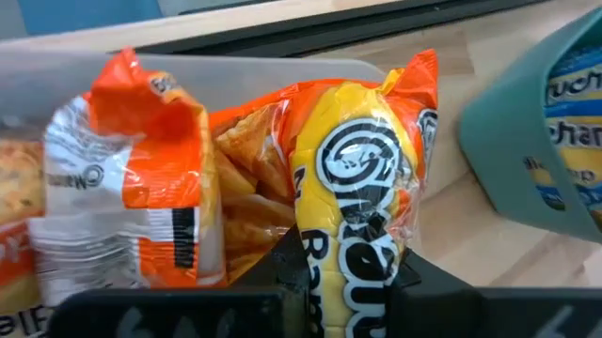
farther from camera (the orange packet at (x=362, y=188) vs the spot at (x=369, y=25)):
the spot at (x=369, y=25)
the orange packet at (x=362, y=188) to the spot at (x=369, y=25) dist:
18.4 centimetres
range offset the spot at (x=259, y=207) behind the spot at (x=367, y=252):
3.8 centimetres
